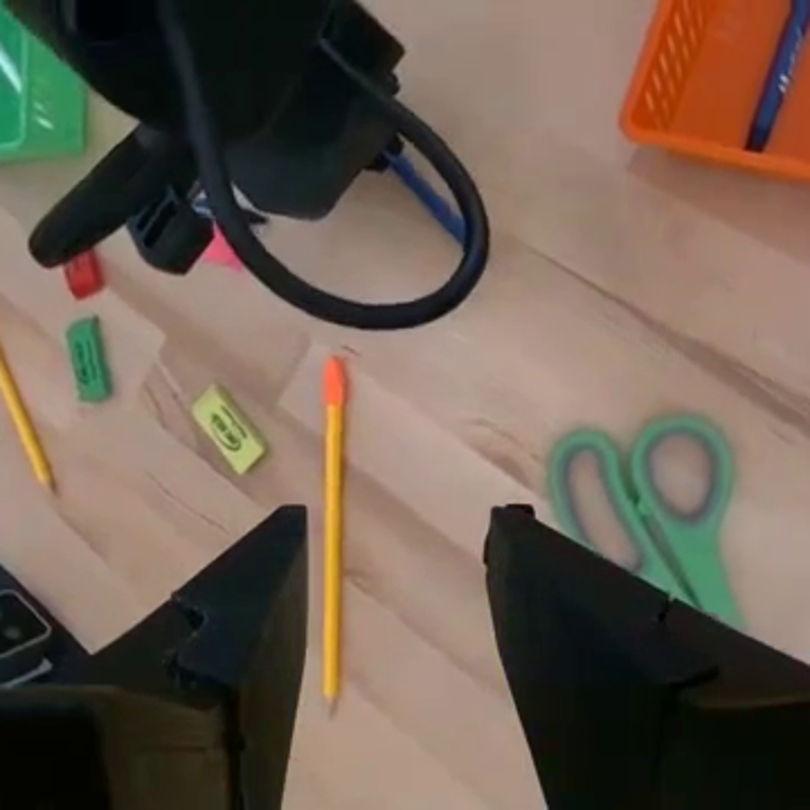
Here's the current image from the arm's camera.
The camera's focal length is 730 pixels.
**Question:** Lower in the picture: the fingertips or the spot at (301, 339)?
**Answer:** The fingertips

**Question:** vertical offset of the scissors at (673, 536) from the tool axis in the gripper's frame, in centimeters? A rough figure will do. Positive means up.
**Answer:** -10

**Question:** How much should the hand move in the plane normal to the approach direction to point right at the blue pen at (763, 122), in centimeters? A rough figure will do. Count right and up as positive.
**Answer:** 16, 6

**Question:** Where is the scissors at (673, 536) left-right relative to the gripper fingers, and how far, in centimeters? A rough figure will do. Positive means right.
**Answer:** 13

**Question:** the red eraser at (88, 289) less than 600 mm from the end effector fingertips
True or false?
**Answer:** True

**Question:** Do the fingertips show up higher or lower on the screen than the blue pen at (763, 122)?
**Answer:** Lower

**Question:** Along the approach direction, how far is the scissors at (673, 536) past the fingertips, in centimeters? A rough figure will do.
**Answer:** 17

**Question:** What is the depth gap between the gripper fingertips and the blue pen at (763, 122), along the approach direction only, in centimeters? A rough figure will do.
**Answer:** 21

